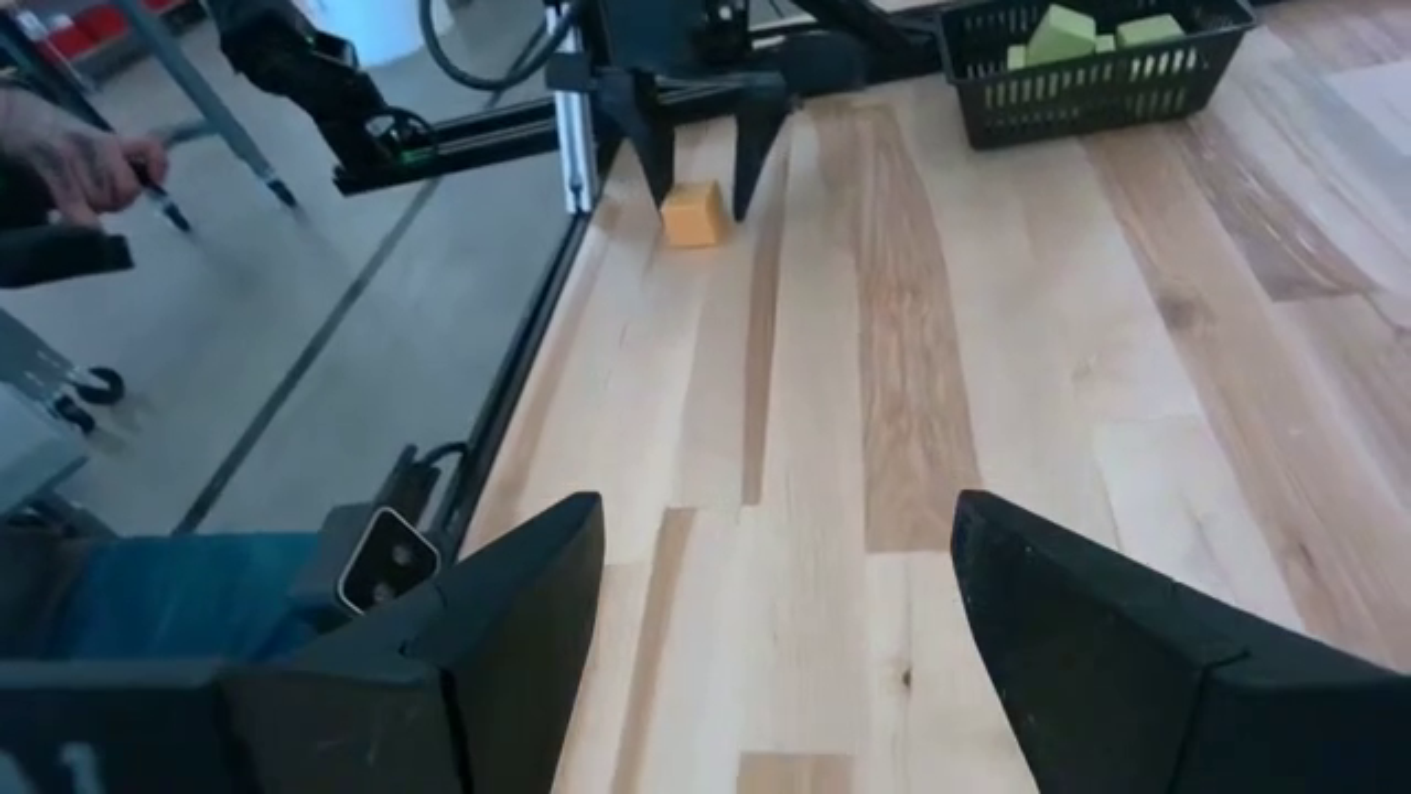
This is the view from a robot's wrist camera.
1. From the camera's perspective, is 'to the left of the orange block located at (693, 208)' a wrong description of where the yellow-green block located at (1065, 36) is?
yes
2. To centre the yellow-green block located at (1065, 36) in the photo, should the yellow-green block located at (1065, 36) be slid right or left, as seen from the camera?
left
